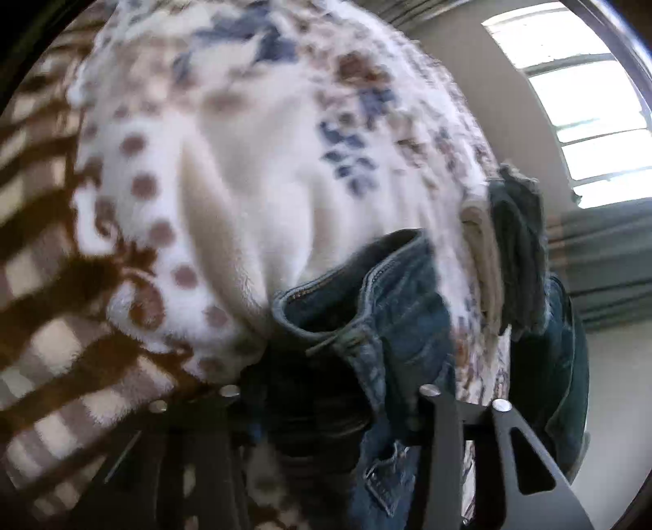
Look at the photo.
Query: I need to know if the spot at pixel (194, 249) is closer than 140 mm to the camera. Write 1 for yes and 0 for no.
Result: 1
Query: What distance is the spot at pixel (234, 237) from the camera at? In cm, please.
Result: 12.0 cm
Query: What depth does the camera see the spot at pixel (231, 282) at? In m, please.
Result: 0.116 m
